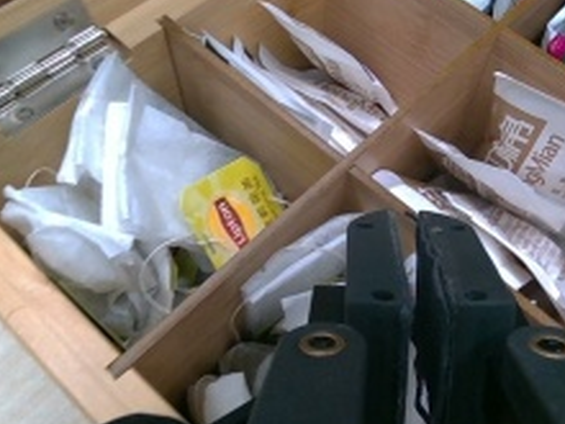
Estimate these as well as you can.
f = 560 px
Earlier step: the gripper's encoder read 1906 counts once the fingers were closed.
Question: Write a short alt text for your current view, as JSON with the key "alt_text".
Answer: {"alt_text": "A robot gripper over a wooden box divided into compartments holding tea bags and paper sachets"}

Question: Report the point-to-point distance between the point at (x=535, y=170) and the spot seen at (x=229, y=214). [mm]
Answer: 95 millimetres or so.

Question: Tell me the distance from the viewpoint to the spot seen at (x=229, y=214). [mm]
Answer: It's about 149 millimetres away.

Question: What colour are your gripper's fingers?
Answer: Black

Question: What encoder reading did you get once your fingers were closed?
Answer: The encoder read 1906 counts.

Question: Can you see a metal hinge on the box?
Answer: Yes, at the upper left

